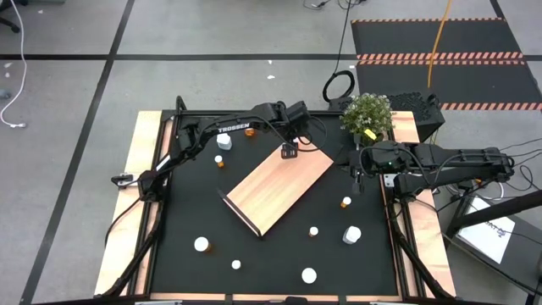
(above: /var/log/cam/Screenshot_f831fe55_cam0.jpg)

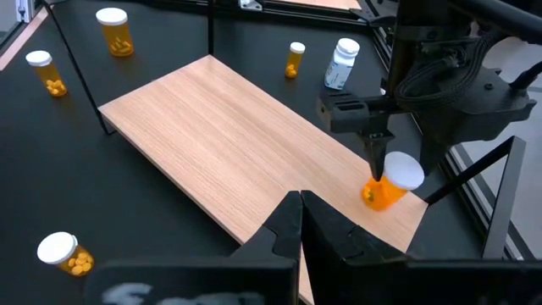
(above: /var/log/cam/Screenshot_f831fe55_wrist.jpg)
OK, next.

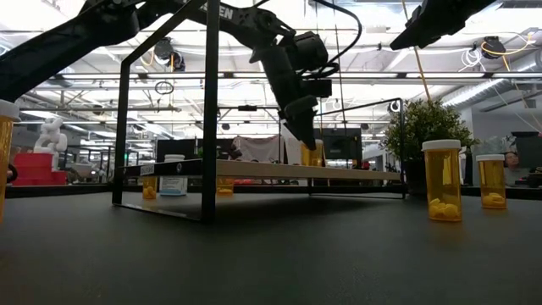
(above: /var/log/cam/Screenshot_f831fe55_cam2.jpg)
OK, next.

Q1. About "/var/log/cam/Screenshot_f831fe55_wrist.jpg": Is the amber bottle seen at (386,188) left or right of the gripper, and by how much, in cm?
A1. 11.0 centimeters right

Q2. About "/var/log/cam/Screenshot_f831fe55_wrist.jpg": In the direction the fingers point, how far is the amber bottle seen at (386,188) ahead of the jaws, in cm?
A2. 16.6 centimeters

